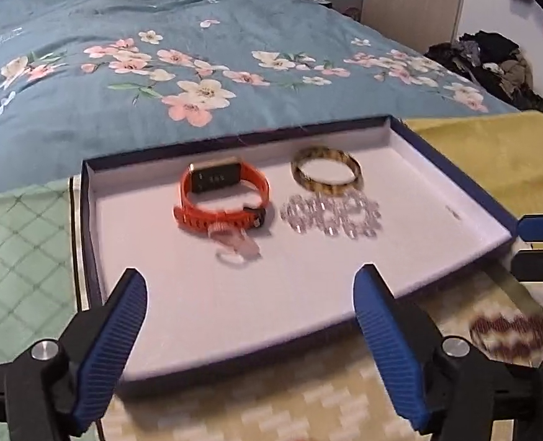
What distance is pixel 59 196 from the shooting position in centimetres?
27.6

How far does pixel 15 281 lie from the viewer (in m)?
0.21

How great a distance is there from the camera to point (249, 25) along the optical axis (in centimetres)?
104.0

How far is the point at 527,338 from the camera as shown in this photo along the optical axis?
8.37 inches

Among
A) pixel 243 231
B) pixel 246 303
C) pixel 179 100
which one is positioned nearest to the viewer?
pixel 246 303

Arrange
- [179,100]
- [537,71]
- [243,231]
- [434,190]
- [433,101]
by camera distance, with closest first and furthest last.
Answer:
[243,231], [434,190], [179,100], [433,101], [537,71]

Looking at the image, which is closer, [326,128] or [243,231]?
[243,231]

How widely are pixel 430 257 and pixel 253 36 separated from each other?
0.90 metres

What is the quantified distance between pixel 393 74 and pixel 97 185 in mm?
749

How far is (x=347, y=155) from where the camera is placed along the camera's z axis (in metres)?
0.34

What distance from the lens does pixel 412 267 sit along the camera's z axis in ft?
0.85

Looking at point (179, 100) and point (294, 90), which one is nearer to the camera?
point (179, 100)

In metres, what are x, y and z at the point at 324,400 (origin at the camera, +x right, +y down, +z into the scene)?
(0.029, 0.096, 0.184)

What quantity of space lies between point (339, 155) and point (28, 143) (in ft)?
1.25

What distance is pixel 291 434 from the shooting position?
6.66 inches

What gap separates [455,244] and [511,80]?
156.8 cm

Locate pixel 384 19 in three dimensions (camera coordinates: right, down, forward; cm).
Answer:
(78.5, -132.7, 224.0)

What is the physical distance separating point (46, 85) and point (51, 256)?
433mm

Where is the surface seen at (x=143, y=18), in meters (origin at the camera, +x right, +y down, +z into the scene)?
(-0.369, -0.575, 0.946)

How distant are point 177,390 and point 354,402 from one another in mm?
91

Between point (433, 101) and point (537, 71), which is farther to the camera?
point (537, 71)

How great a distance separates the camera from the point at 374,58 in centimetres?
90.7

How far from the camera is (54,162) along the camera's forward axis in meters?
0.41
